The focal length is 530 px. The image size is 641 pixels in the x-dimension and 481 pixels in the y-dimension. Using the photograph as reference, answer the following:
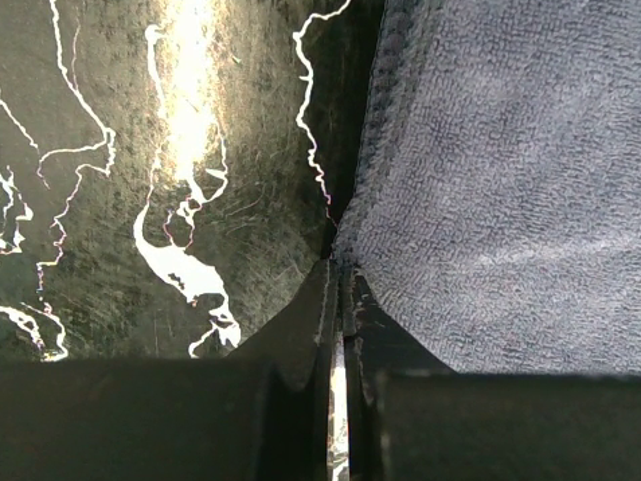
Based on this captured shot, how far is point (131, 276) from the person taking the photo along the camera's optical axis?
0.514 ft

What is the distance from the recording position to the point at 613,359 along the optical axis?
165mm

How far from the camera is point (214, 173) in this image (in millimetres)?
137

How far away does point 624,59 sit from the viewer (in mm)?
115

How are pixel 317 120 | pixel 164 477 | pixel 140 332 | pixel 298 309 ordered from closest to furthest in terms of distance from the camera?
pixel 164 477 < pixel 298 309 < pixel 317 120 < pixel 140 332

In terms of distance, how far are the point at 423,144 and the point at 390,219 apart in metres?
0.023

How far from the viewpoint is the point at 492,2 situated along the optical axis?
0.362ft

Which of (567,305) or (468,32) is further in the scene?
(567,305)

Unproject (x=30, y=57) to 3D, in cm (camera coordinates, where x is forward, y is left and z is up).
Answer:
(12.1, 6.7, 4.2)

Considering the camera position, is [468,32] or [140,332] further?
[140,332]

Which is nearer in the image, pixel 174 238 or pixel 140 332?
pixel 174 238

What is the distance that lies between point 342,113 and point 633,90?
7.0 centimetres

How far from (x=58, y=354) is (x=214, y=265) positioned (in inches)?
2.58

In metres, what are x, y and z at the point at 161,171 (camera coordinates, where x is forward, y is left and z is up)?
(0.137, 0.041, 0.018)

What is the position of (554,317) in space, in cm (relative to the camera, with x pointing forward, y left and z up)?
(15.7, -7.1, -2.4)

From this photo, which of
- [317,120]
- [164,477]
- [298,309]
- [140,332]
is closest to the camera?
[164,477]

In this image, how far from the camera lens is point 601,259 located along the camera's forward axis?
145 mm

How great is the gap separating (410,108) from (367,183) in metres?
0.023

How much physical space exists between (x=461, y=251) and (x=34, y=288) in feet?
0.413

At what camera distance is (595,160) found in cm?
12.9

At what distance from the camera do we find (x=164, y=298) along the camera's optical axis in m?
0.161

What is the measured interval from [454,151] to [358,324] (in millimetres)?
57

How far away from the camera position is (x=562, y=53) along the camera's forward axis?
11.5 centimetres
